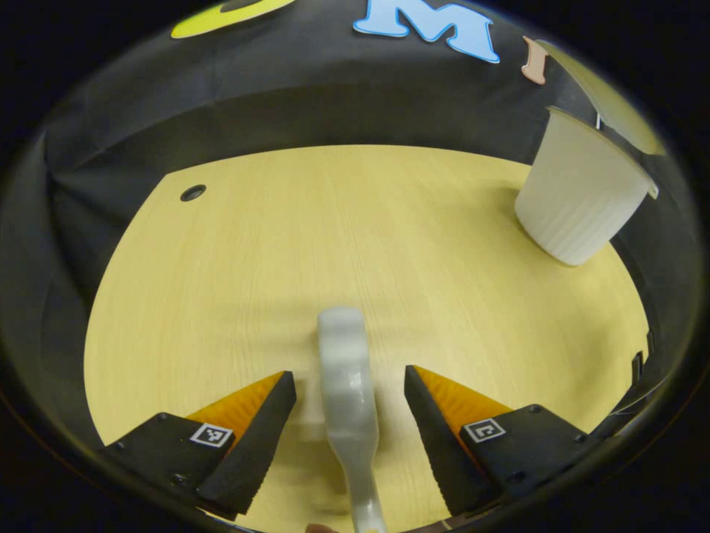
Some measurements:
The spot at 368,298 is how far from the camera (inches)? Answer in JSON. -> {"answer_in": 8.9}
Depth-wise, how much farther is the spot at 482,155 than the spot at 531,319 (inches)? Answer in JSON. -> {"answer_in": 9.8}
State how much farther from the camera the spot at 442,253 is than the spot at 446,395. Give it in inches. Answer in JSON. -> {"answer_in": 6.4}
